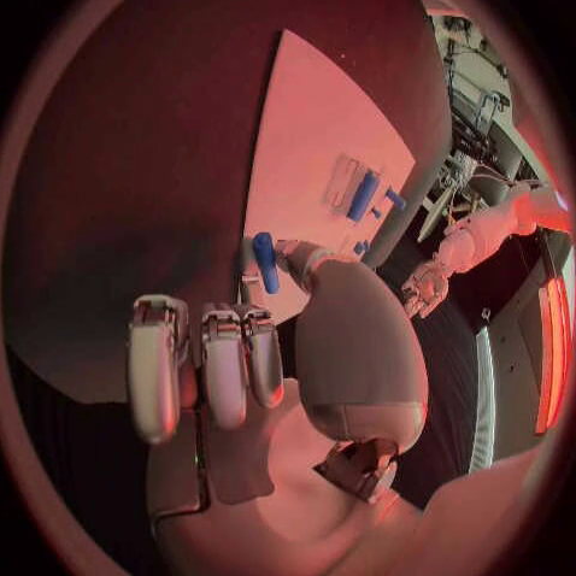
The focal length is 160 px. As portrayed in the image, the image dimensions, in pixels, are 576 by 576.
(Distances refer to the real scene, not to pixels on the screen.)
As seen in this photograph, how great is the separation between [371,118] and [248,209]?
17.9 centimetres

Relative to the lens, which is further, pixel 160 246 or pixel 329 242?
pixel 329 242

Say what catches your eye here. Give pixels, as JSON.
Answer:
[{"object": "small blue peg", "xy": [265, 263]}]

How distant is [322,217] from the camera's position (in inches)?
8.62

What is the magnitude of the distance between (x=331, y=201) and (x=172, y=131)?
18.9 centimetres

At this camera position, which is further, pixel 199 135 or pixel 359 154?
pixel 359 154

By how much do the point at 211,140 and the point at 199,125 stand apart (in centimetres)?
1.3

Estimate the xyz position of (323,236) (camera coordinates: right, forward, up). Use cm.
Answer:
(5.8, 25.4, 6.7)

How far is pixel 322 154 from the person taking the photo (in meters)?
0.15

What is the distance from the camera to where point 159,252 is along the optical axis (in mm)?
115

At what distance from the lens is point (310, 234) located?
23.0 cm

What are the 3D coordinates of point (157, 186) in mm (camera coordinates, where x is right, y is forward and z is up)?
(-93, 84, 58)

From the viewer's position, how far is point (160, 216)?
9.9 cm

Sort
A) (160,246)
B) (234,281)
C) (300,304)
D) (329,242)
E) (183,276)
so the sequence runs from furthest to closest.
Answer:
(300,304)
(329,242)
(234,281)
(183,276)
(160,246)

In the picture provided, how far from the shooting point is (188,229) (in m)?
0.12

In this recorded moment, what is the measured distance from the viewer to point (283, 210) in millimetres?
171

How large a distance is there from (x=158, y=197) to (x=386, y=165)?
32.1 cm

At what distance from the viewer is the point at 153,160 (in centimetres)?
7.2
